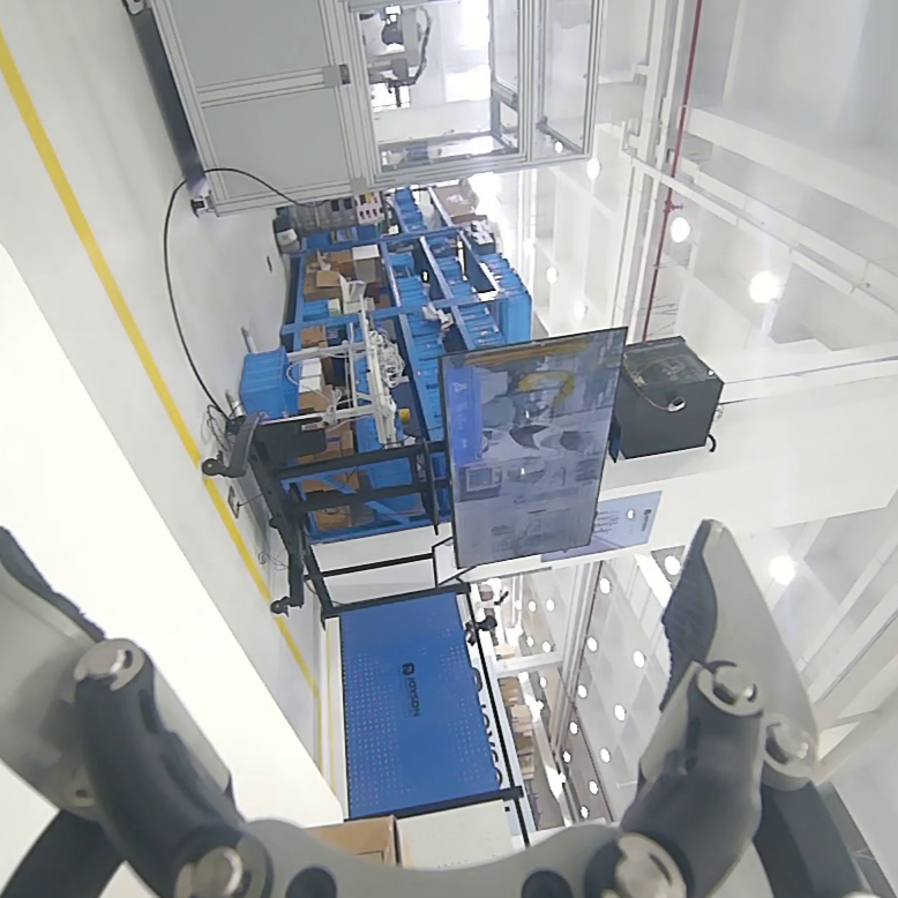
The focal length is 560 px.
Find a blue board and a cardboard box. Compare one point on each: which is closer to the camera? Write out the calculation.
Blue board: pixel (411, 706), depth ≈ 369.9 cm
Cardboard box: pixel (365, 838), depth ≈ 38.1 cm
Comparison: 38.1 < 369.9
Answer: cardboard box
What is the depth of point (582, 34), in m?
2.938
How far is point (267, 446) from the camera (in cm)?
270.2
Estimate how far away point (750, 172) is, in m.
4.413
